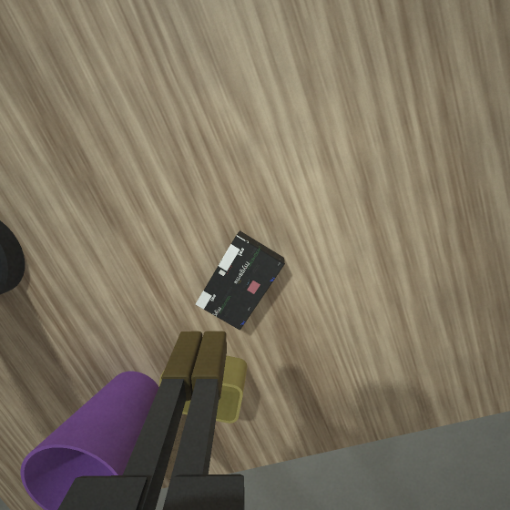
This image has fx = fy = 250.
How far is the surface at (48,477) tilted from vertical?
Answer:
8°
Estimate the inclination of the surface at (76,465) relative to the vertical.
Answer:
8°
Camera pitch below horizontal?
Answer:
74°
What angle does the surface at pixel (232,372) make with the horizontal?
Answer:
90°
